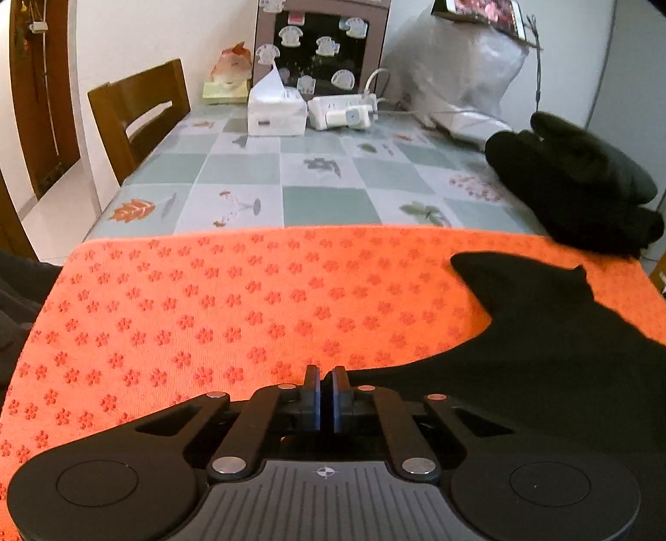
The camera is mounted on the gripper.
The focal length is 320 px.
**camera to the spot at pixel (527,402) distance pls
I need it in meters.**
0.162 meters

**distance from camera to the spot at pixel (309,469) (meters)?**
0.055 meters

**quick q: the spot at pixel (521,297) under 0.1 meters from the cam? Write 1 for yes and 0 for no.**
0

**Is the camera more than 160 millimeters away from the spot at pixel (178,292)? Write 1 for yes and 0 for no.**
1

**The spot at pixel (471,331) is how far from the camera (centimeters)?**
21.4 centimeters

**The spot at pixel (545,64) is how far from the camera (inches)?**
32.2 inches

